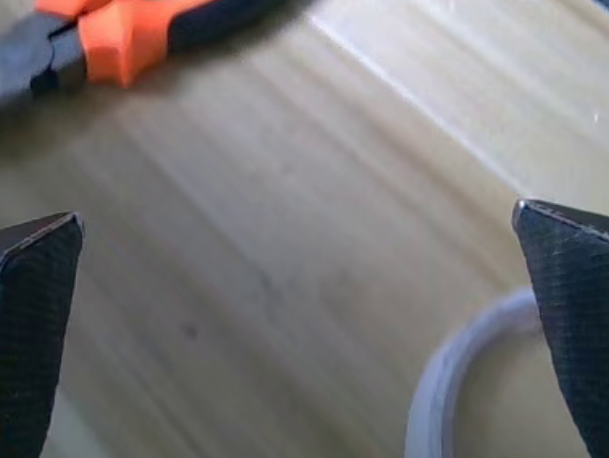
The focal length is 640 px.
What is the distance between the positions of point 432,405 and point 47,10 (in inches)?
6.27

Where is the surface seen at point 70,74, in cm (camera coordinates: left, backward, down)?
(7.0, -18.3, -4.6)

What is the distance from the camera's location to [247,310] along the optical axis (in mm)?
165

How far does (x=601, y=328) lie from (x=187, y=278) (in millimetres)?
106

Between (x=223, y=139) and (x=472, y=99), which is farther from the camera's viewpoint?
(x=472, y=99)

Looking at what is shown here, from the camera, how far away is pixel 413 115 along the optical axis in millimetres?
212

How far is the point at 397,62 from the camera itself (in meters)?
0.224

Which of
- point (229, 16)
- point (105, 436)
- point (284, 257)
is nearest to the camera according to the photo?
point (105, 436)

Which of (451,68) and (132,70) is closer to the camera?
(132,70)

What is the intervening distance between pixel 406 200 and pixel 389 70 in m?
0.055

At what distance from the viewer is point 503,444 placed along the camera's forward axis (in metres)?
0.159

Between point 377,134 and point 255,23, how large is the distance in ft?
0.196

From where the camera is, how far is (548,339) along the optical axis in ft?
0.325

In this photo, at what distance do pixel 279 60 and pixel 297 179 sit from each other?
1.94 inches

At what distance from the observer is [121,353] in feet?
0.496

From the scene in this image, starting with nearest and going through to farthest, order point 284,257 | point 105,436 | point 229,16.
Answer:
point 105,436
point 284,257
point 229,16

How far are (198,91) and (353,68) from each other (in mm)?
55

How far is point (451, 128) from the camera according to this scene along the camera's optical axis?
8.38 inches

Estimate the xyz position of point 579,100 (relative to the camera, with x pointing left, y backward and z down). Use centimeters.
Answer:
(-9.6, -23.2, -4.6)

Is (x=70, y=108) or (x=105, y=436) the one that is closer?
(x=105, y=436)

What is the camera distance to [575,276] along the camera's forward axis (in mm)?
90

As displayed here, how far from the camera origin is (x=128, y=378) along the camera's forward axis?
0.488ft

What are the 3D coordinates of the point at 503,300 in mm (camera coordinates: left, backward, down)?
(-54, -181, 19)
